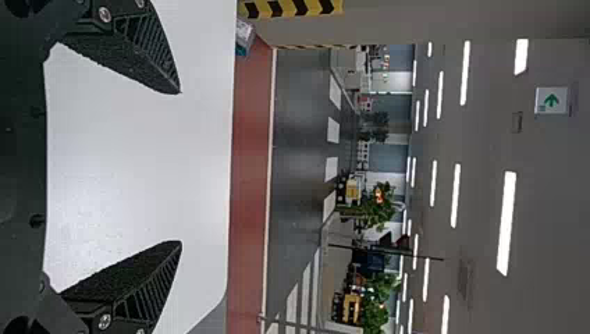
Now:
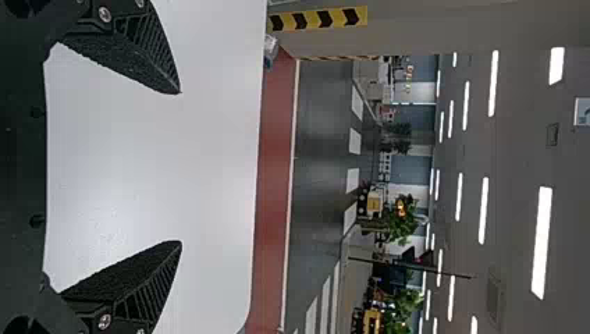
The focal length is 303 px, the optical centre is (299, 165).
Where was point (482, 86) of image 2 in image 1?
[454, 76]
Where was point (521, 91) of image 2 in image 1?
[490, 80]
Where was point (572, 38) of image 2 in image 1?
[533, 30]
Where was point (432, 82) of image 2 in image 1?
[408, 72]
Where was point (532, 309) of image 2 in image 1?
[498, 287]
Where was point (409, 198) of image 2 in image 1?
[387, 185]
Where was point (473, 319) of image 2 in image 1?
[446, 298]
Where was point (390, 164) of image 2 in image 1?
[368, 153]
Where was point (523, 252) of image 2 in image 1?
[491, 234]
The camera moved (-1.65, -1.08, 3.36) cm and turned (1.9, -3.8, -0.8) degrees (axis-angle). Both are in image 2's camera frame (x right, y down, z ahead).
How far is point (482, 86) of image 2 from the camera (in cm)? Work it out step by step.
In image 1: (454, 76)
Lens distortion: small
Without the rotation = (454, 76) rotated by (-1.9, 3.8, 0.8) degrees = (480, 86)
Shift in x = 480 - 482 = -2 px, too small to triangulate
Depth by eye ≈ 715.1 cm
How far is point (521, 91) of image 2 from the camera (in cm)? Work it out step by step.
In image 1: (490, 80)
Lens distortion: small
Without the rotation = (490, 80) rotated by (-1.9, 3.8, 0.8) degrees = (519, 90)
Shift in x = 519 - 521 = -2 px, too small to triangulate
Depth by eye ≈ 455.3 cm
